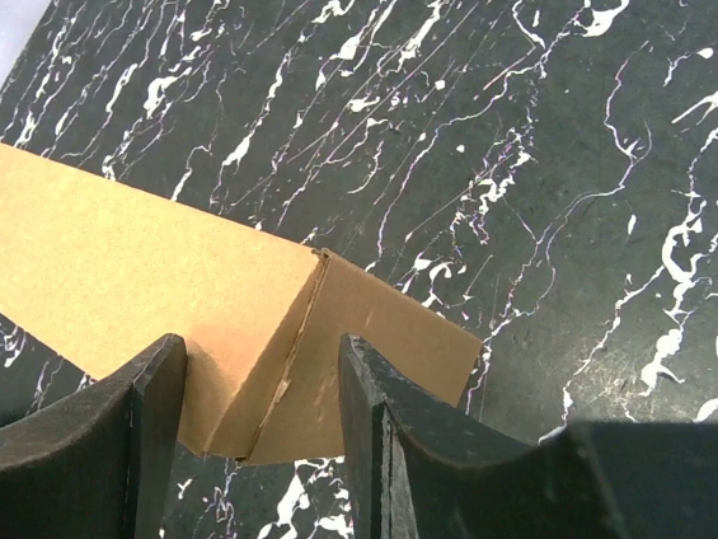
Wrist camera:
distant one of the surface at column 62, row 88, the surface at column 356, row 492: the surface at column 62, row 88
distance camera to the surface at column 364, row 240: 35.1 cm
extra depth of the surface at column 329, row 421 over the surface at column 130, row 512: 8.7 cm
the surface at column 177, row 51 distance from viewpoint: 47.5 cm
